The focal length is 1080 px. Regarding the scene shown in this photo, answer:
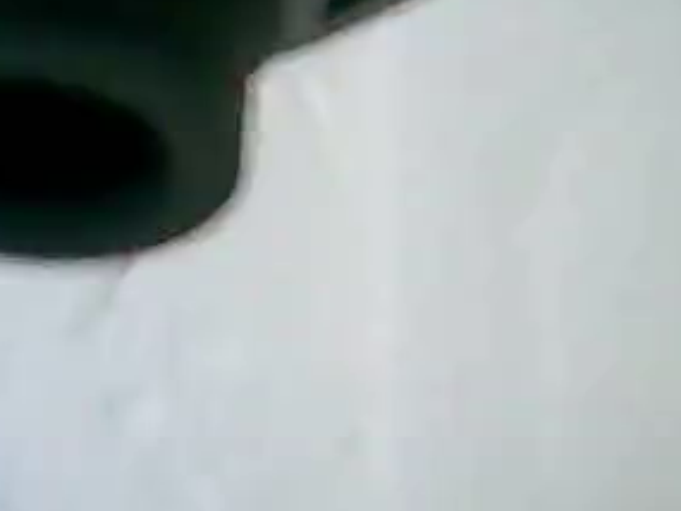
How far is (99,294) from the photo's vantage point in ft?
0.827

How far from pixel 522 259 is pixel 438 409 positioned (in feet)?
0.130

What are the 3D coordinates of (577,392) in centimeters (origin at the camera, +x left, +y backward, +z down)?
(-5.4, -24.3, 3.1)

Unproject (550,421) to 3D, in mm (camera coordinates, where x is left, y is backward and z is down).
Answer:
(-48, -244, 38)

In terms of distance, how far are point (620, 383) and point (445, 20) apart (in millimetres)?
90

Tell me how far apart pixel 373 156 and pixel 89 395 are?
0.085 m

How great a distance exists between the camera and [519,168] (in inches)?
9.58

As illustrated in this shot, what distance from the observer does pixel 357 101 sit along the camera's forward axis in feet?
0.809

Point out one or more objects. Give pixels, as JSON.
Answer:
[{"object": "black sleeve", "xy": [22, 53]}]

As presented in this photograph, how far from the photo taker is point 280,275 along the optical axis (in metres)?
0.249

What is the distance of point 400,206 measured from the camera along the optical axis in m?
0.246

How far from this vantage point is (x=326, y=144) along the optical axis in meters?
0.248

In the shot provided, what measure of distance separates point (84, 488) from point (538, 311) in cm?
11.2

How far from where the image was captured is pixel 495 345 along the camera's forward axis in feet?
0.803

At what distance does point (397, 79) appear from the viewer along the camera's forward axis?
0.246 meters
